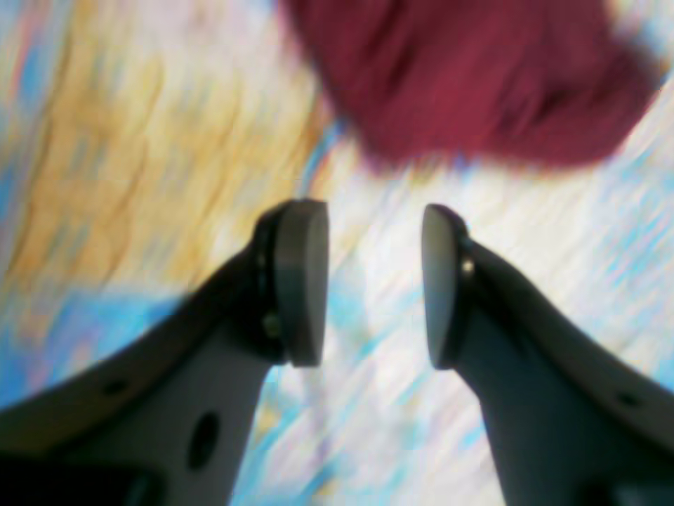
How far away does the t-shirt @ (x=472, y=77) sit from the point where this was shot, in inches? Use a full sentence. In this image, the depth of the t-shirt @ (x=472, y=77) is roughly 7.7 inches.
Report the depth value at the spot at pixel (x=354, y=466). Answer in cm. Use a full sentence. The estimated depth of the spot at pixel (x=354, y=466) from the camera is 18.1 centimeters.
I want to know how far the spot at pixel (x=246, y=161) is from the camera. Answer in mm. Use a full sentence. Relative to the camera, the spot at pixel (x=246, y=161) sits at a depth of 165 millimeters.
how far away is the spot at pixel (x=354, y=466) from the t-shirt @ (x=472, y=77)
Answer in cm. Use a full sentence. The 3D distance between the t-shirt @ (x=472, y=77) and the spot at pixel (x=354, y=466) comes to 20.3 centimeters.
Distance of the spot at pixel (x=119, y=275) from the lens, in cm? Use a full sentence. From the viewpoint of this photo, the spot at pixel (x=119, y=275) is 15.2 centimeters away.
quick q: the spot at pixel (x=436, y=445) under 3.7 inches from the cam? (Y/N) N.
